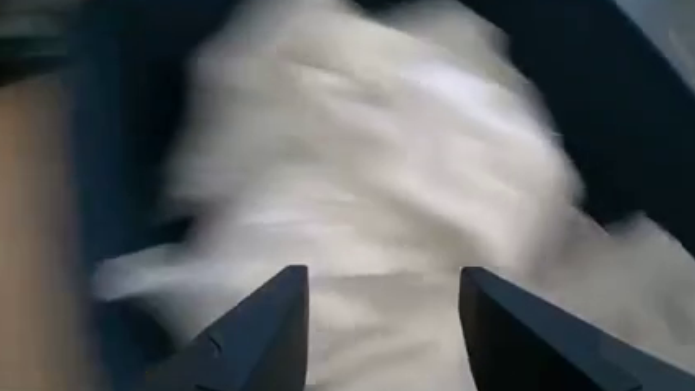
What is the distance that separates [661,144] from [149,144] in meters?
0.30

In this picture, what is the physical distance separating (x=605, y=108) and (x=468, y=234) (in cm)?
10.6

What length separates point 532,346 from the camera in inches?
2.96

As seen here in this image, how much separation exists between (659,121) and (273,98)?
0.19m

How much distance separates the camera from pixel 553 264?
0.962 feet

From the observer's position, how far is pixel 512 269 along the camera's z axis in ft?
0.88

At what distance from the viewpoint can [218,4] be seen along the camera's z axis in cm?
34.0

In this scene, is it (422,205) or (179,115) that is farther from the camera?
(179,115)

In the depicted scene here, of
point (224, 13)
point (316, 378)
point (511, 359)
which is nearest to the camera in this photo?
point (511, 359)

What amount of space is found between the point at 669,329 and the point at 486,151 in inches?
5.34

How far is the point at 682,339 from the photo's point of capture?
0.27 metres

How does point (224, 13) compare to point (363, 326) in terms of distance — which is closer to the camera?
point (363, 326)

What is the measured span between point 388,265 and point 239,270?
6.6 cm

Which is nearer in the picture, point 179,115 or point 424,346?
point 424,346

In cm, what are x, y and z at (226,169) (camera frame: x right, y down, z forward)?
(-6.2, -1.3, 27.1)

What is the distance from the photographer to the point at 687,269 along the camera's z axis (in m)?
0.27

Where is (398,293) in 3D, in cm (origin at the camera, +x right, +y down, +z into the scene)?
(2.3, 4.5, 24.4)

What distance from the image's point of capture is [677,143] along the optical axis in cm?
25.4

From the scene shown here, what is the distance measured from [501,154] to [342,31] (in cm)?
10.3

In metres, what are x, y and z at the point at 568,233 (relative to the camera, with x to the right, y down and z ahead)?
(0.125, 0.021, 0.302)

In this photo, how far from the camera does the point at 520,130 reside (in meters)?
0.27

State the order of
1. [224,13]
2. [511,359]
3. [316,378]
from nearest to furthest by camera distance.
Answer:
1. [511,359]
2. [316,378]
3. [224,13]

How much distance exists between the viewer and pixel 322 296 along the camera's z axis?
0.23m
